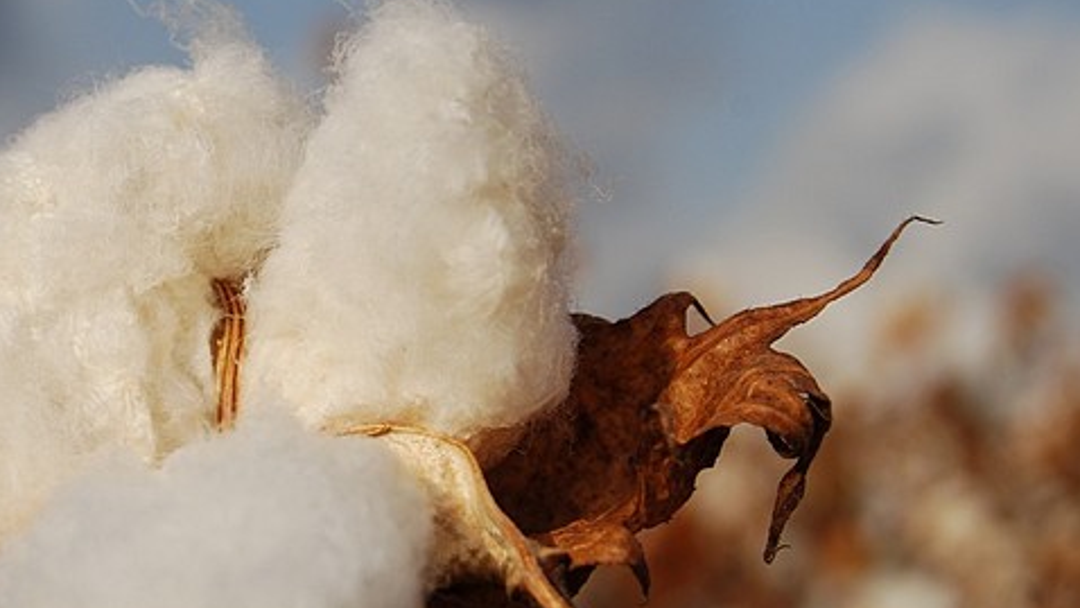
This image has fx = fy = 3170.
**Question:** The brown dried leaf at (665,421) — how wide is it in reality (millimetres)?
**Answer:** 23 mm

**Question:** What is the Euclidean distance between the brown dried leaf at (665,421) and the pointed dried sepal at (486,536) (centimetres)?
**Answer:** 2.2 cm

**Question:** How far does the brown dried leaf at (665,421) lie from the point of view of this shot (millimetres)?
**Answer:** 239 mm

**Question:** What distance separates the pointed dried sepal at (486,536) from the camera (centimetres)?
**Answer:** 22.5 cm

